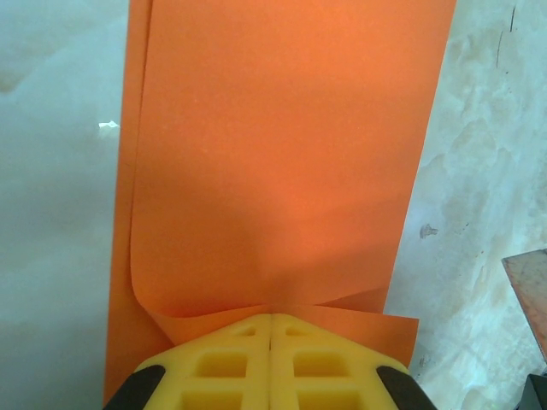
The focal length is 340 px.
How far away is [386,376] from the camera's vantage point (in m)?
0.061

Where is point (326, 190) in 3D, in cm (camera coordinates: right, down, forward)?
(1.6, -0.5, 9.4)

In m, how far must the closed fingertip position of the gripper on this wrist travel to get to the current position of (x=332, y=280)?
0.025

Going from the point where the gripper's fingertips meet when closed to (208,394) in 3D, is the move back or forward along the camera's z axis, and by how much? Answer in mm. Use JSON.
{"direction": "back", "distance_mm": 35}

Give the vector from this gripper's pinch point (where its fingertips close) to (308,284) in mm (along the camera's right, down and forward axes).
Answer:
(11, -12, 4)

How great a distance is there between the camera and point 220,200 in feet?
0.247

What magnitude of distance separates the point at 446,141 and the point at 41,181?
132 millimetres

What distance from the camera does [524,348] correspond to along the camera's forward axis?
0.279 meters

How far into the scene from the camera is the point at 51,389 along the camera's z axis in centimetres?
6.3

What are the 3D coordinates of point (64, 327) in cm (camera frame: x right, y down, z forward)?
(-3.8, 2.2, 6.2)

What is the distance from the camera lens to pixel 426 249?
13.9cm

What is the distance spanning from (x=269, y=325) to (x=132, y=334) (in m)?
0.031

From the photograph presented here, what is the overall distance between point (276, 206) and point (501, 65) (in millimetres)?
129

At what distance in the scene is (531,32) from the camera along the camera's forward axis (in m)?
0.152

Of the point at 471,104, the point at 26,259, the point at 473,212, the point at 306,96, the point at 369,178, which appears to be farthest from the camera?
the point at 473,212

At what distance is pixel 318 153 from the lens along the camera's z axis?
0.292 feet

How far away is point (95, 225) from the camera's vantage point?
6.1 cm

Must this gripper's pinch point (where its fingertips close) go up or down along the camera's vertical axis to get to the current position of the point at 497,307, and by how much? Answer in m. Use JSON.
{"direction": "down", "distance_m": 0.030}

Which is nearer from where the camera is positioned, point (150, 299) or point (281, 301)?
point (150, 299)

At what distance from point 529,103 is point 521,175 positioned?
3.9cm

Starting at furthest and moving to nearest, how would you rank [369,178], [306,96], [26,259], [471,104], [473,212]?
[473,212], [471,104], [369,178], [306,96], [26,259]

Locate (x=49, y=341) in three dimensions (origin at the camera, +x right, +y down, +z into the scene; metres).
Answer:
(-0.040, 0.025, 0.061)

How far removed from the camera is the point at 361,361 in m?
0.066

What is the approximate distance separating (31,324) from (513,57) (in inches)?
7.70

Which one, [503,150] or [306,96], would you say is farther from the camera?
[503,150]

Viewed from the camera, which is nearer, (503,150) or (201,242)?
(201,242)
